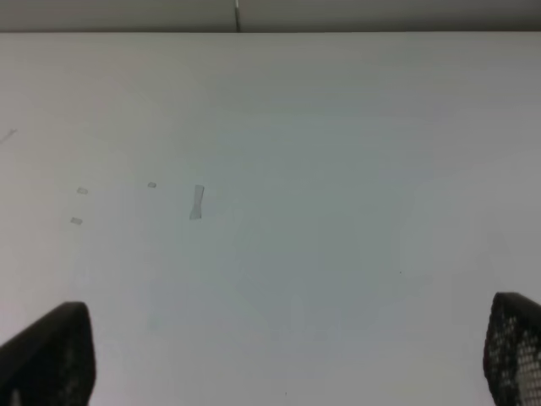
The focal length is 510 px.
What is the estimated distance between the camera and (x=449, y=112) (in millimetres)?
541

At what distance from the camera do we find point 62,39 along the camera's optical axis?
0.660 m

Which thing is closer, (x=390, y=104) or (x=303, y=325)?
(x=303, y=325)

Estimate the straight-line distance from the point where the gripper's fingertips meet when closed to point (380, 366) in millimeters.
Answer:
274

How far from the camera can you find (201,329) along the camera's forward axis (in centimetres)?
39.3

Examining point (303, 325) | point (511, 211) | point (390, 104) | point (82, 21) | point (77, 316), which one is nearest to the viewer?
point (77, 316)

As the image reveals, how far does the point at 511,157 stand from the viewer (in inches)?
19.53

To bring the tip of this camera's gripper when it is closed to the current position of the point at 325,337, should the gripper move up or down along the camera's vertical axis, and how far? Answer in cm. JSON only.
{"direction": "down", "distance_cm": 6.8}

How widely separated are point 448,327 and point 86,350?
0.327 metres

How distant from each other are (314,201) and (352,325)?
0.414 ft

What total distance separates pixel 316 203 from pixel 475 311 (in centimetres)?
16.0

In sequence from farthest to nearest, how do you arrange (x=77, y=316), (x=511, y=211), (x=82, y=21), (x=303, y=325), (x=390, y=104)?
(x=82, y=21)
(x=390, y=104)
(x=511, y=211)
(x=303, y=325)
(x=77, y=316)

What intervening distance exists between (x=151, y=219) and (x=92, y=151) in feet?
0.383

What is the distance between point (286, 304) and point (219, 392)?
84 mm

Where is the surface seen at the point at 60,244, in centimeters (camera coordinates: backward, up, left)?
(-45.1, -3.3, 18.3)

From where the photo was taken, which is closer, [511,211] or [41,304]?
[41,304]

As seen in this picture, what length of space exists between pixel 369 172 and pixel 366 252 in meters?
0.093

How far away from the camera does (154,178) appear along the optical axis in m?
0.498

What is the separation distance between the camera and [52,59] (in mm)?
632

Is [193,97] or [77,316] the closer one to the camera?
[77,316]

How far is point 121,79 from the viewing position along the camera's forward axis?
602mm

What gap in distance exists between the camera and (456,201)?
46.3 centimetres

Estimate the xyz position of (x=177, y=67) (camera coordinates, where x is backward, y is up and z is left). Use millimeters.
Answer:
(-613, 166, 110)

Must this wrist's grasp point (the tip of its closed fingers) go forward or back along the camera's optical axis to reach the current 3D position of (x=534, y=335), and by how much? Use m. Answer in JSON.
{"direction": "back", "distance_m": 0.020}

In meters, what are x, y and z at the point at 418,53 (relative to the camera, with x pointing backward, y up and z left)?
(-0.611, 0.181, -0.177)

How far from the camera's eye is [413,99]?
55.8 centimetres

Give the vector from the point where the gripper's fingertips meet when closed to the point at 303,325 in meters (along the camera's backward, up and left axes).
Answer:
(-0.272, -0.061, -0.022)
